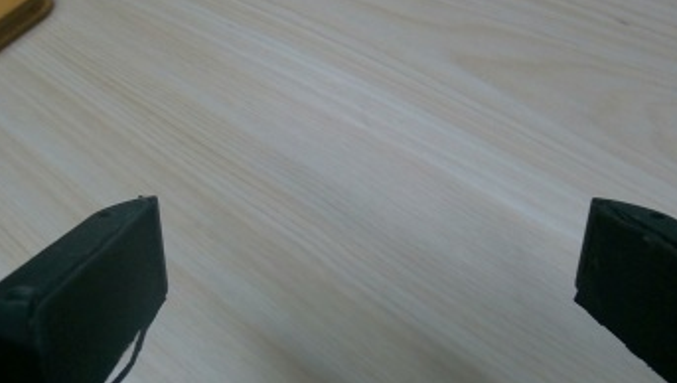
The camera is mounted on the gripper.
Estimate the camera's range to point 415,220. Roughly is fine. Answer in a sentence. Point 415,220 sits about 152 mm away.
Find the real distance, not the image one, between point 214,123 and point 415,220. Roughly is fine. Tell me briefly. About 91 mm apart.
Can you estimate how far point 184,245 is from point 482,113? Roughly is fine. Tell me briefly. Somewhere around 124 mm.
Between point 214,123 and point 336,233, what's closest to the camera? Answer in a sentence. I'd say point 336,233.
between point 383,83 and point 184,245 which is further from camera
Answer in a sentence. Point 383,83 is farther.
